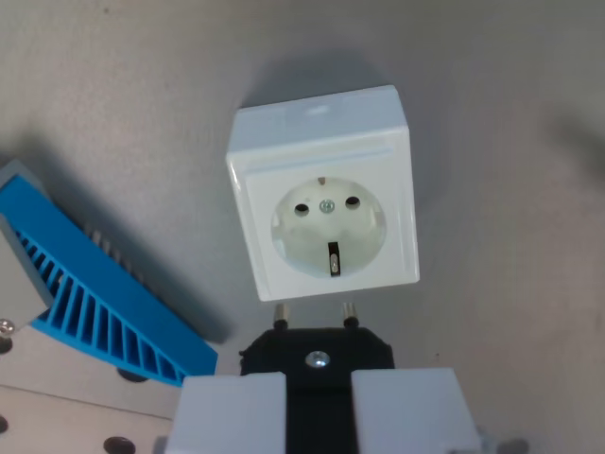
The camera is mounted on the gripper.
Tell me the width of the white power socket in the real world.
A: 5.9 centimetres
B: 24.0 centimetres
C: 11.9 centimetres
A
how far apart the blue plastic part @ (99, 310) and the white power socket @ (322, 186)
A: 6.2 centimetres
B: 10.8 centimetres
B
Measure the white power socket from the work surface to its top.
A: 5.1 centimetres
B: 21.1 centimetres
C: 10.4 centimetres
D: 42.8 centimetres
A
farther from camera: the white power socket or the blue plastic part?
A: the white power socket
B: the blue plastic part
B
